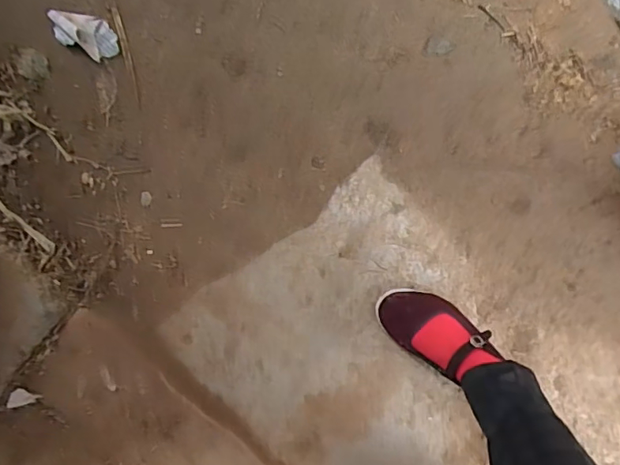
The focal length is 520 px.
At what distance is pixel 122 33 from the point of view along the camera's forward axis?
0.81 metres

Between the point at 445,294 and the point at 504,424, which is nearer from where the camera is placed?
the point at 504,424

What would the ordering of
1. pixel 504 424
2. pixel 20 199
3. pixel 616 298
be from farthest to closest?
pixel 20 199 → pixel 616 298 → pixel 504 424

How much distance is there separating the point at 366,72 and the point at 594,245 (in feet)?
1.41

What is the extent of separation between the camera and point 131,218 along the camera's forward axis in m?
0.83

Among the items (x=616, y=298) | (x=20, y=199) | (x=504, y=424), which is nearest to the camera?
(x=504, y=424)

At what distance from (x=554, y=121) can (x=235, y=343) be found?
1.944 ft

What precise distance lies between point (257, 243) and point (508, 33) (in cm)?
48.7

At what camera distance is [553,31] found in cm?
78.1

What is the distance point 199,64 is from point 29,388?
591 mm

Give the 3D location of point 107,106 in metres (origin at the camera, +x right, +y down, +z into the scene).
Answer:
(-0.319, -0.198, 0.828)

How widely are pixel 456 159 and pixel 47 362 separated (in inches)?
28.56

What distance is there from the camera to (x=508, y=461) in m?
0.60

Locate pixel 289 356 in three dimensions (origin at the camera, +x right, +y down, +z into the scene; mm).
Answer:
(-33, 199, 837)

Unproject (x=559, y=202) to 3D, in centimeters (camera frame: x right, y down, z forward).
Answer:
(37.2, -4.5, 78.5)

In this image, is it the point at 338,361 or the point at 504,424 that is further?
the point at 338,361

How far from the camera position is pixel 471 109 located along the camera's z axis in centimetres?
79.1

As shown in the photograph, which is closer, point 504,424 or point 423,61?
point 504,424

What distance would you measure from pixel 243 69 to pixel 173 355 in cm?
46.5

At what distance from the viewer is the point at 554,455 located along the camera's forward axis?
1.709 feet

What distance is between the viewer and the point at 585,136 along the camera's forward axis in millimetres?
774

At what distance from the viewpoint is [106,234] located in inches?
33.02

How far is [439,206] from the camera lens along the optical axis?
2.623ft
